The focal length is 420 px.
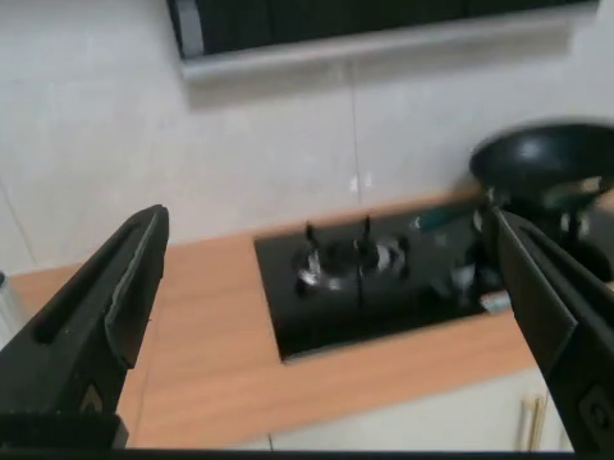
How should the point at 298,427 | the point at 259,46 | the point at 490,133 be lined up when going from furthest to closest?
the point at 490,133 > the point at 259,46 > the point at 298,427

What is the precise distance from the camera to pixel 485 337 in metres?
0.611

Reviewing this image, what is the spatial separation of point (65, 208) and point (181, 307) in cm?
42.3

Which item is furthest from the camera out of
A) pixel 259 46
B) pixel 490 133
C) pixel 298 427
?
pixel 490 133

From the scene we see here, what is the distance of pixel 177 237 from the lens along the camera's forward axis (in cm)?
99.6

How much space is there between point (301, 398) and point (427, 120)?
0.766 meters

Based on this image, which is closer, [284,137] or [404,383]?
[404,383]

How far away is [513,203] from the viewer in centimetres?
81.4

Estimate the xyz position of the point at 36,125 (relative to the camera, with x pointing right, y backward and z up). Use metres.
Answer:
(-0.546, -0.827, 0.211)

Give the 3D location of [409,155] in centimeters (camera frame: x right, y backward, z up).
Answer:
(26.0, -106.4, 19.0)

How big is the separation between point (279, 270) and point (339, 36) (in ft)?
1.552

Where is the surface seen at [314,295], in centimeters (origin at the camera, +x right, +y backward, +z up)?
(1.1, -70.1, -10.9)

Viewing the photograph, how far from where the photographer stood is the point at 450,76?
1.007m

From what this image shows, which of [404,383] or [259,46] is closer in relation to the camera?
[404,383]

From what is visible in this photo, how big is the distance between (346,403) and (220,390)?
0.160 meters

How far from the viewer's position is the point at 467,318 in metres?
0.639

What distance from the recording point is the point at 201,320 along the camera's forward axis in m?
0.665

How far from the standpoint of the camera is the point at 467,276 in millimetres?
728

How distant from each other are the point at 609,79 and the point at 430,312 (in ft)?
3.070

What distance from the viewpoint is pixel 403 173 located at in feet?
3.546

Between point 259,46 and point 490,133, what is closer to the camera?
point 259,46

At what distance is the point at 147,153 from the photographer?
0.903 metres

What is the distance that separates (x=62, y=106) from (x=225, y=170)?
35.2 centimetres
